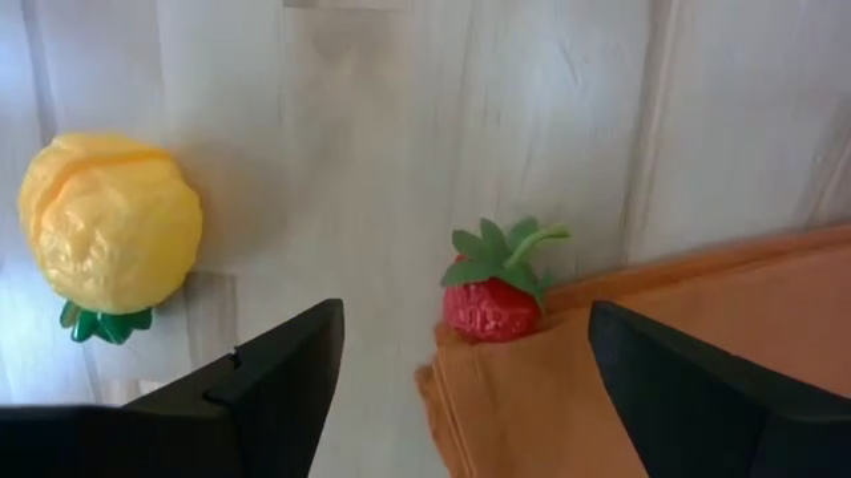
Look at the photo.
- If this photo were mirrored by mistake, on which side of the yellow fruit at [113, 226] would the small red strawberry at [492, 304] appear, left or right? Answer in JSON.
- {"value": "left"}
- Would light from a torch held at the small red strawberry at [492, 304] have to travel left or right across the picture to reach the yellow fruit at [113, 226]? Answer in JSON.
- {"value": "left"}
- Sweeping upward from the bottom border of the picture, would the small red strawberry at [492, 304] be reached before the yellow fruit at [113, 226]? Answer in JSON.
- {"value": "yes"}
